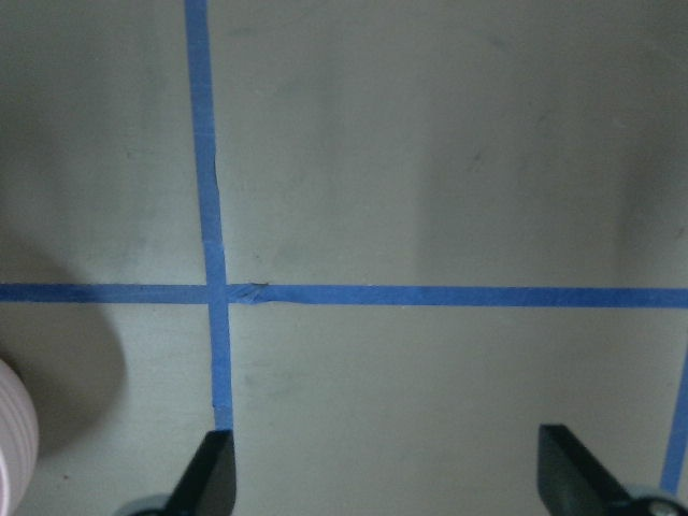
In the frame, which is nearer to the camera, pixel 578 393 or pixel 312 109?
pixel 312 109

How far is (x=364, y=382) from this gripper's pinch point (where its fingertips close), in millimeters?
93

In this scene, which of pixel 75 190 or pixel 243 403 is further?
pixel 243 403

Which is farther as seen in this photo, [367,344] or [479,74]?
[367,344]

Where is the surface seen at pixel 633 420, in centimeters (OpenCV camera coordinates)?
(14.7, 8.2, 25.3)

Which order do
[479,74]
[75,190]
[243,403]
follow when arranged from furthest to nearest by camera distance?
[243,403] → [75,190] → [479,74]

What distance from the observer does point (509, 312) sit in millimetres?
241

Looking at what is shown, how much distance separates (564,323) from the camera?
0.791 ft

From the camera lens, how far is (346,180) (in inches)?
8.99

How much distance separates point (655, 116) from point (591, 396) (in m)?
0.136

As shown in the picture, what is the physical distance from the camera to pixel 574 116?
0.217m

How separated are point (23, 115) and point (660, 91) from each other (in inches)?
11.13

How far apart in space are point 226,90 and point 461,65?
103mm

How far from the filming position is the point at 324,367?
0.252 meters

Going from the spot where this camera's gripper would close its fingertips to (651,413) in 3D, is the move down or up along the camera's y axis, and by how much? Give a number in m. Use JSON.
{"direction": "down", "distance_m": 0.020}

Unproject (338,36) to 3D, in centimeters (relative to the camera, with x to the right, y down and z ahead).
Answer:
(-0.3, -9.5, 21.3)

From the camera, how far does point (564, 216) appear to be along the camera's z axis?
0.228m

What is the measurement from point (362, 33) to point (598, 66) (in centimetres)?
10.1

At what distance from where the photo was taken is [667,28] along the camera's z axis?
8.14 inches

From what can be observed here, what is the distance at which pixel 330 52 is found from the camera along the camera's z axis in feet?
0.704

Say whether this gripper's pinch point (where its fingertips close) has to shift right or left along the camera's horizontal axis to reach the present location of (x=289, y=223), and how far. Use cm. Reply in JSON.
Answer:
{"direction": "left", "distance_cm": 3.8}

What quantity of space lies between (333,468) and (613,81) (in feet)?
0.754

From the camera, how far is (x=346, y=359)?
250mm

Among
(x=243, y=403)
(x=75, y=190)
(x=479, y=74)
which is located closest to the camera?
(x=479, y=74)

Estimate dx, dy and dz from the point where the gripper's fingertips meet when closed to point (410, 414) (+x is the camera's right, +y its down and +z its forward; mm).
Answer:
(21, 22, 96)

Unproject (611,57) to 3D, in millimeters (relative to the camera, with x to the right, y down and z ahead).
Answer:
(112, -86, 210)

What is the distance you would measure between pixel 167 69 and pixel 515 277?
0.185m
